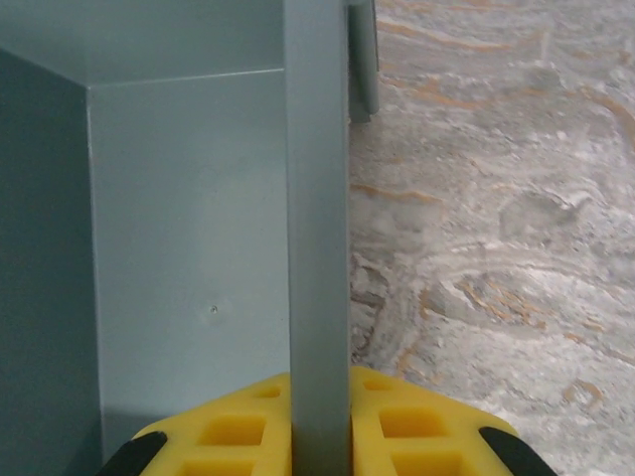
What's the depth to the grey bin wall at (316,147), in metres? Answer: 0.065
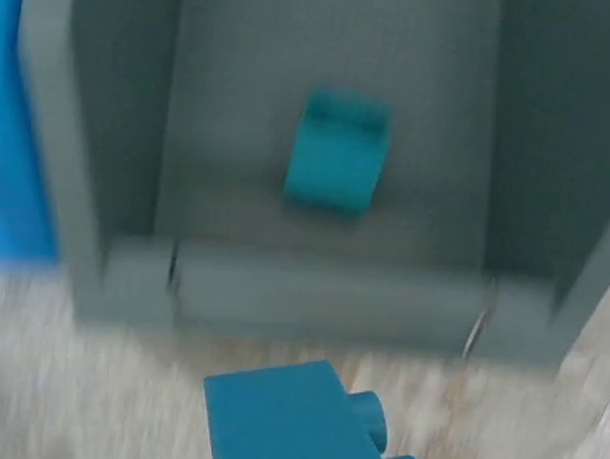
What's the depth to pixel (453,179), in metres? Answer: 0.253
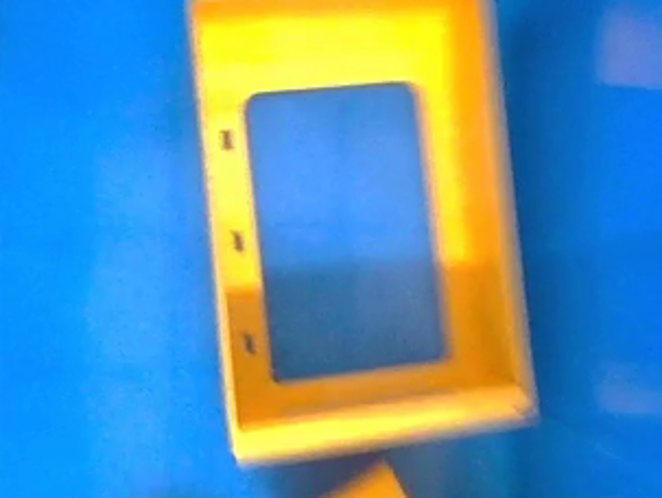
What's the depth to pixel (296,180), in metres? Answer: 0.212
